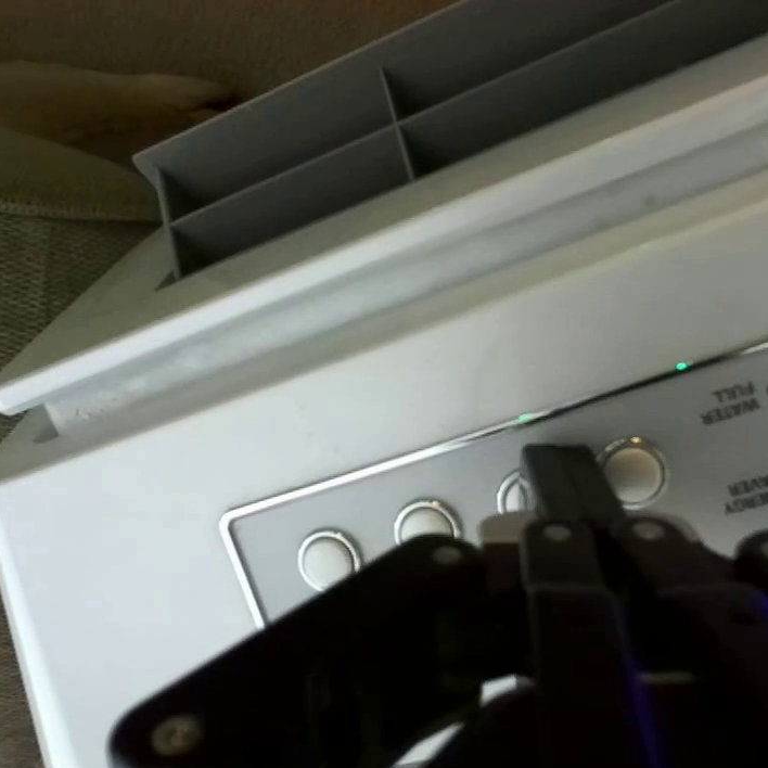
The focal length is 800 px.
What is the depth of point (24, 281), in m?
0.346
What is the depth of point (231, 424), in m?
0.195
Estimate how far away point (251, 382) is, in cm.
19.6
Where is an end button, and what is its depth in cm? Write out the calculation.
Location: (328, 560)
Edge pixels: (301, 572), (350, 543)
Apparent span = √((350 - 301)² + (572 - 543)²) = 57 px
Physical span ≈ 1.5 cm
Distance = focal length × physical span / apparent span = 800 × 1.5 / 57 = 21.1 cm
